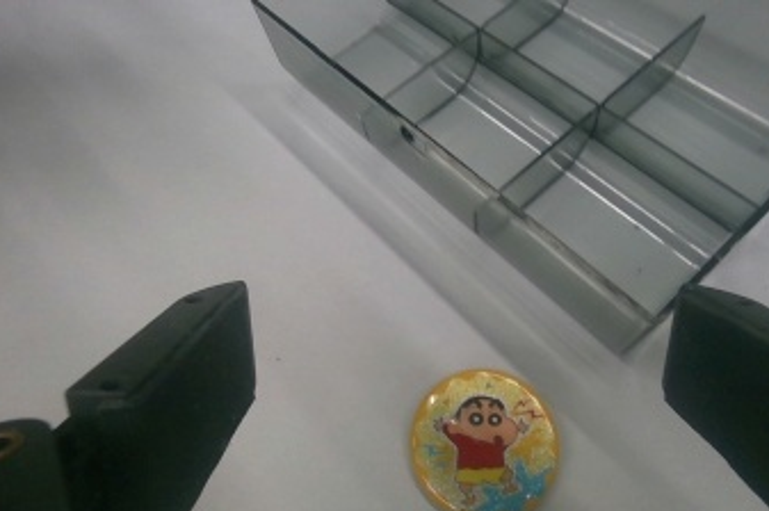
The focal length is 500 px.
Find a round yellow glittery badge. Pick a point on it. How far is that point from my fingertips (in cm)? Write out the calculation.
Where the fingertips would meet: at (442, 302), depth ≈ 11.2 cm
Round yellow glittery badge: at (482, 432), depth ≈ 14.5 cm
Forward = object depth − fingertip depth = 14.5 − 11.2 = 3.3 cm
Right of the fingertips ≈ 1.4 cm
Down from the fingertips ≈ 4.0 cm
Distance = √(forward² + right² + down²) = √(3.3² + 1.4² + 4.0²) = 5.4 cm
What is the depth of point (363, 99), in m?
0.165
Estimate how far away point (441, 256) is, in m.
0.182
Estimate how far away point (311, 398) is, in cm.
16.6
